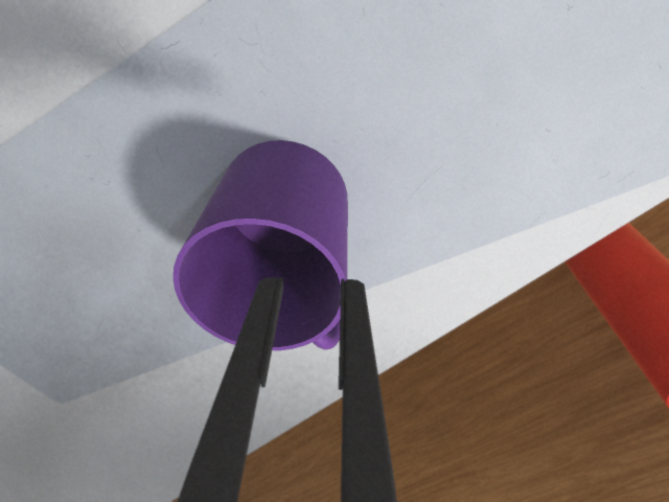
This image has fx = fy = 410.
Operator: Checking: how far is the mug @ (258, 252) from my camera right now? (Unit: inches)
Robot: 11.7 inches
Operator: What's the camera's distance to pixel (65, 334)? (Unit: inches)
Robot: 14.7 inches
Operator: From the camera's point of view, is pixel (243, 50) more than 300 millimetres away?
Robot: no
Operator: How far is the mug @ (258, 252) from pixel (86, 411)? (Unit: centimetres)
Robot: 31.5 centimetres
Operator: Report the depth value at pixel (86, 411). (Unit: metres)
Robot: 0.446 metres
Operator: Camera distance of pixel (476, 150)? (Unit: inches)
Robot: 10.2 inches
